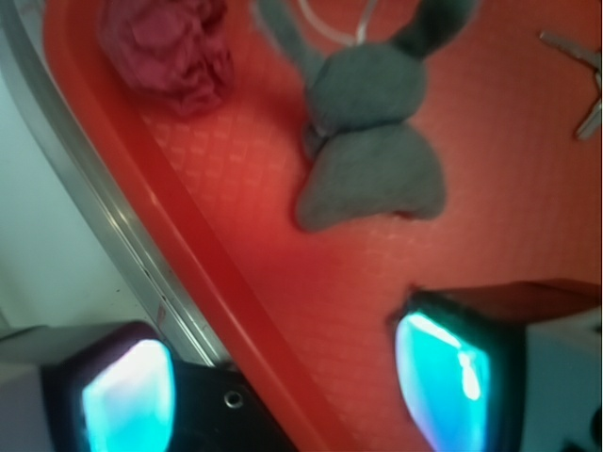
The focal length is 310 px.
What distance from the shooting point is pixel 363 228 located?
0.13 metres

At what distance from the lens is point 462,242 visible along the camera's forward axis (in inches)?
5.13

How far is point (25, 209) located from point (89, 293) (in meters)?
0.05

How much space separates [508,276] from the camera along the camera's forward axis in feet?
0.43

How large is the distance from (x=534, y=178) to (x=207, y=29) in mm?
147

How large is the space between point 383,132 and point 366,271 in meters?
0.06

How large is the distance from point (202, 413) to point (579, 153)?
205 mm

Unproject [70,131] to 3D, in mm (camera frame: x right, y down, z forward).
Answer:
(-87, -40, 119)

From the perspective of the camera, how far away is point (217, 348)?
4.91 inches

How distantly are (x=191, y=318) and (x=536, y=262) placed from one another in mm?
153

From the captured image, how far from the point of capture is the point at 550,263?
133 mm

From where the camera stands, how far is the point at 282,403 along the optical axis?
0.11 meters

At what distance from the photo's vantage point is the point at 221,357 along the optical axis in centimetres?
12.5

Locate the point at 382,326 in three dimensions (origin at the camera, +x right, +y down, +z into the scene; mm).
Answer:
(40, 41, 130)

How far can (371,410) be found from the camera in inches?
5.20

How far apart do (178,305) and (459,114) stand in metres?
0.14

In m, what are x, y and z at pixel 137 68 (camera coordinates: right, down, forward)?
(-0.050, -0.054, 0.100)

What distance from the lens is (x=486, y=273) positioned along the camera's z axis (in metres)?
0.13
